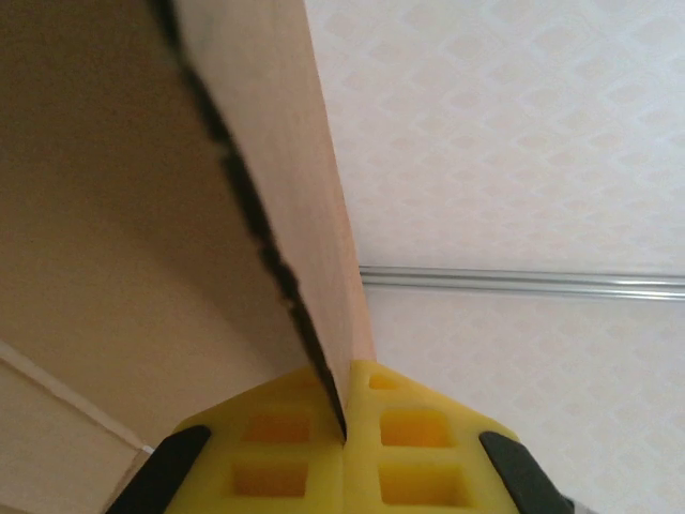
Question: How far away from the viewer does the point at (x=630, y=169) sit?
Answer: It's roughly 0.467 metres from the lens.

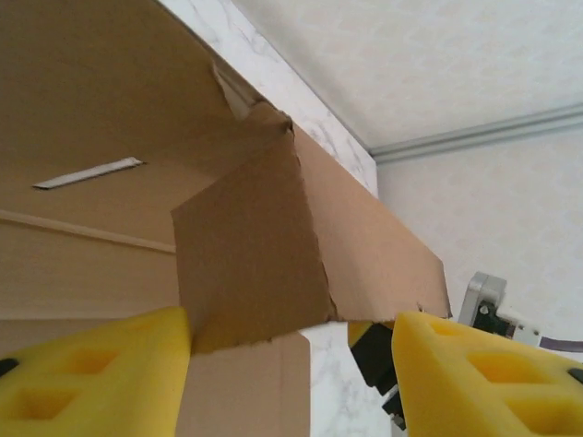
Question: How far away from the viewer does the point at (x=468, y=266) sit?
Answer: It's roughly 0.705 metres from the lens.

